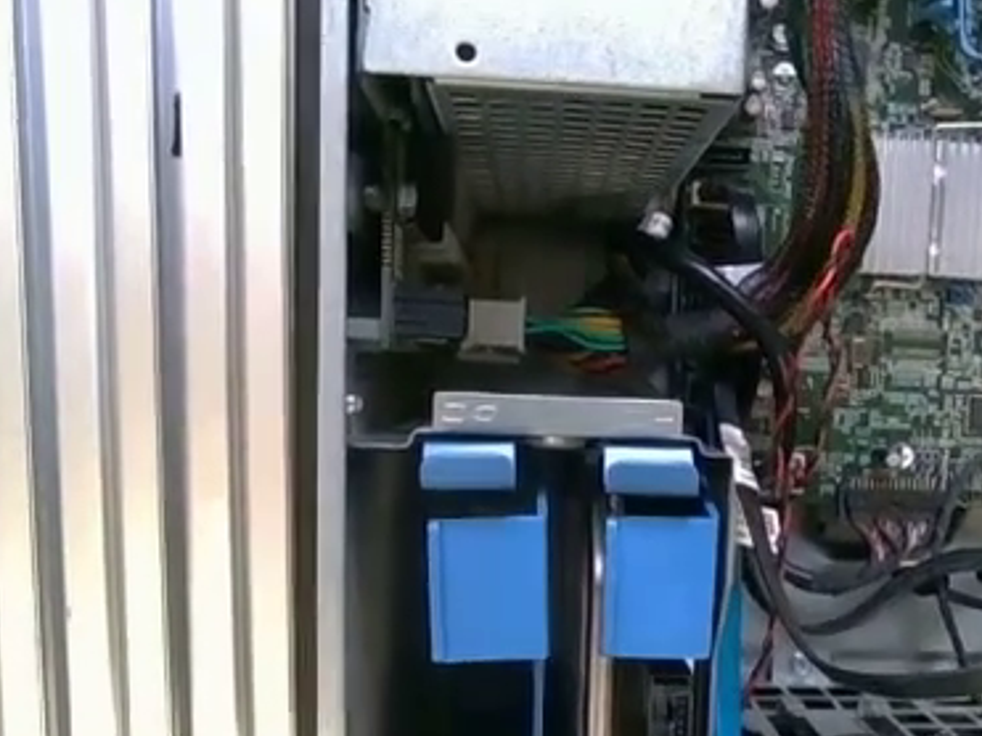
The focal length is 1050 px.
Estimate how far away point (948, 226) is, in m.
0.316
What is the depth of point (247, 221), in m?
0.321
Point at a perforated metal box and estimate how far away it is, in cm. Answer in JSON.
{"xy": [565, 3], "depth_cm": 16.7}
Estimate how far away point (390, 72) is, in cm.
16.6
